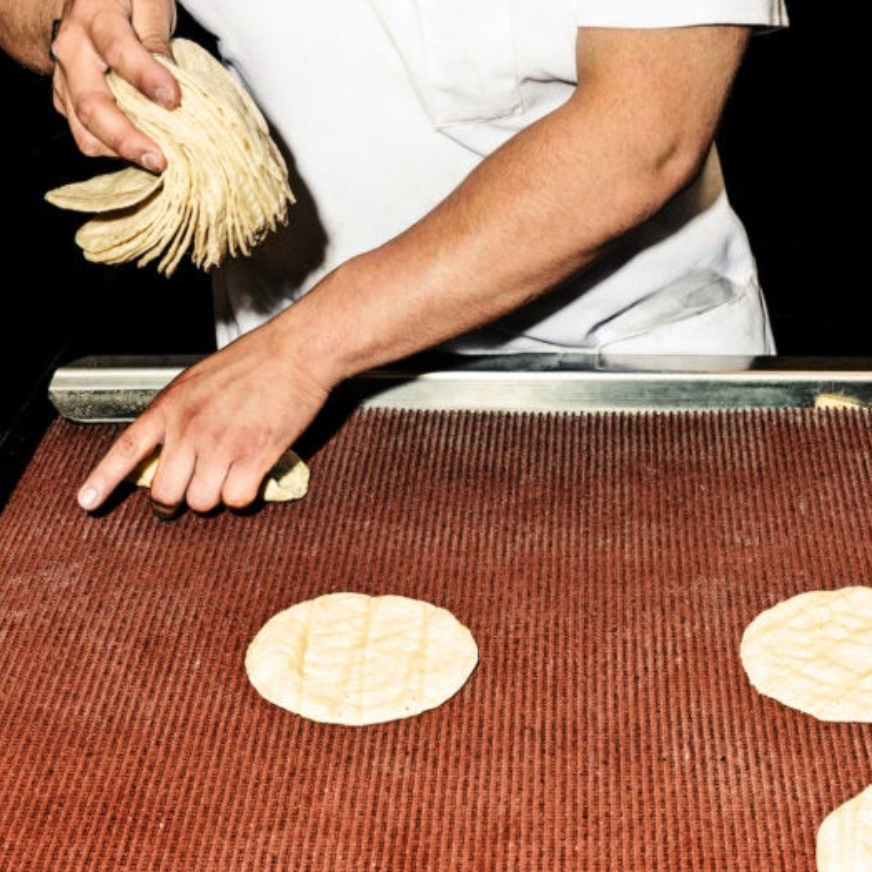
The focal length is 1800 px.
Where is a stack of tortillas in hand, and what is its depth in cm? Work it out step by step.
Position in the image: (195, 177)
Endpoints: (109, 263), (252, 100)
Span in pixels = √((252 − 109)² + (263 − 100)²) = 217 px
Real span ≈ 14.2 cm
Distance from the camera = focal length × real span / span in pixels = 1800 × 14.2 / 217 = 117.8 cm
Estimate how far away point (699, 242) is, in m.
1.413
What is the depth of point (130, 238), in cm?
119.8
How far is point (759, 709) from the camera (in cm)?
107.2
